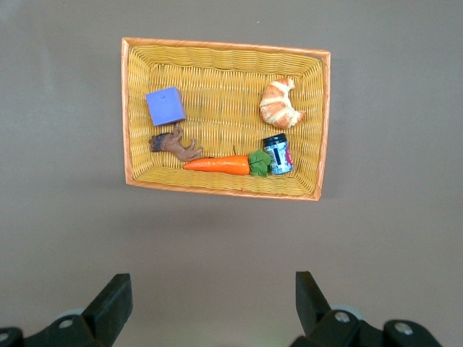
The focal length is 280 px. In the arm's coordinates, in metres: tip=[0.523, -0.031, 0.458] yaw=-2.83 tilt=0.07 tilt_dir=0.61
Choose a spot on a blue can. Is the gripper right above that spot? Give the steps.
Blue can: at (275, 144)
Where the gripper would land: (240, 174)
Error right in the picture ≈ 0.074 m
Error up in the picture ≈ 0.063 m
Picture right, in the arm's axes = (cos(yaw), sin(yaw)) = (cos(-2.83), sin(-2.83)) = (-0.952, -0.307)
Picture up, in the arm's axes = (-sin(yaw), cos(yaw)) = (0.307, -0.952)
Move = error right × picture right + error up × picture up = 0.074 × (-0.952, -0.307) + 0.063 × (0.307, -0.952) = (-0.051, -0.083) m
Target = tip + move = (0.523, -0.031) + (-0.051, -0.083) = (0.472, -0.114) m
Length of the move = √((-0.051)² + (-0.083)²) = 0.097 m
Lined up (within 0.02 m)? 0.097 ≥ 0.02, so no
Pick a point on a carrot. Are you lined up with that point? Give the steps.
Carrot: at (232, 164)
Where the gripper would land: (240, 174)
Error right in the picture ≈ -0.015 m
Error up in the picture ≈ 0.023 m
Picture right, in the arm's axes = (cos(yaw), sin(yaw)) = (cos(-2.83), sin(-2.83)) = (-0.952, -0.307)
Picture up, in the arm's axes = (-sin(yaw), cos(yaw)) = (0.307, -0.952)
Move = error right × picture right + error up × picture up = -0.015 × (-0.952, -0.307) + 0.023 × (0.307, -0.952) = (0.021, -0.017) m
Target = tip + move = (0.523, -0.031) + (0.021, -0.017) = (0.544, -0.048) m
Length of the move = √(0.021² + (-0.017)²) = 0.027 m
Lined up (within 0.02 m)? 0.027 ≥ 0.02, so no
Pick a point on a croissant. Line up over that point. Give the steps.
Croissant: at (278, 113)
Where the gripper would land: (240, 174)
Error right in the picture ≈ 0.079 m
Error up in the picture ≈ 0.124 m
Picture right, in the arm's axes = (cos(yaw), sin(yaw)) = (cos(-2.83), sin(-2.83)) = (-0.952, -0.307)
Picture up, in the arm's axes = (-sin(yaw), cos(yaw)) = (0.307, -0.952)
Move = error right × picture right + error up × picture up = 0.079 × (-0.952, -0.307) + 0.124 × (0.307, -0.952) = (-0.037, -0.142) m
Target = tip + move = (0.523, -0.031) + (-0.037, -0.142) = (0.486, -0.173) m
Length of the move = √((-0.037)² + (-0.142)²) = 0.147 m
Lined up to begin with (within 0.02 m)? 0.147 ≥ 0.02, so no
